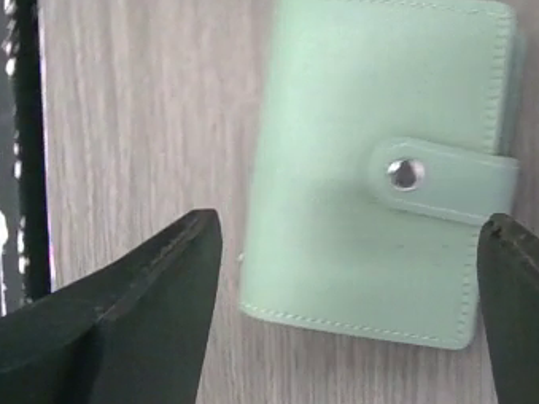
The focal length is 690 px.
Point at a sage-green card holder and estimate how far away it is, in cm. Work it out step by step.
Pixel: (387, 172)
Edge pixels: (258, 147), (513, 181)
Apparent span = sqrt((513 - 258)^2 + (181 - 147)^2) = 257 px
Physical span ≈ 7.9 cm
Depth = focal length * physical span / apparent span = 690 * 7.9 / 257 = 21.2 cm
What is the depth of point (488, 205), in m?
0.202
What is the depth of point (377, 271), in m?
0.208
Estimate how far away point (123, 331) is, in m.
0.087
